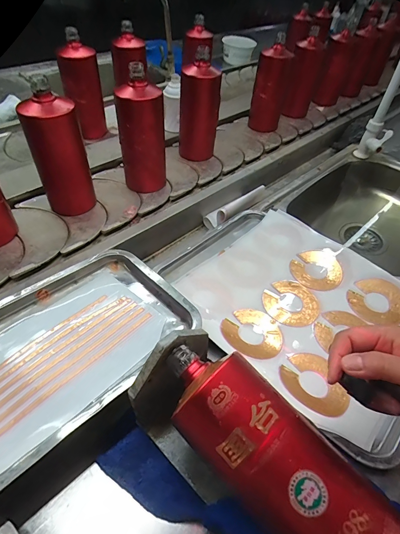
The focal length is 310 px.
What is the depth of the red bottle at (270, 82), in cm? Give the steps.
Opposite edges: (280, 31), (262, 132)
Physical size ≈ 26.4 cm
Size in pixels = sqrt((280 - 262)^2 + (132 - 31)^2) = 103 px
Depth = focal length * physical size / size in pixels = 310 * 26.4 / 103 = 79.5 cm
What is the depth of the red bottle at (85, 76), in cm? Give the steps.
Opposite edges: (71, 26), (89, 141)
Physical size ≈ 26.2 cm
Size in pixels = sqrt((89 - 71)^2 + (141 - 26)^2) = 116 px
Depth = focal length * physical size / size in pixels = 310 * 26.2 / 116 = 70.0 cm
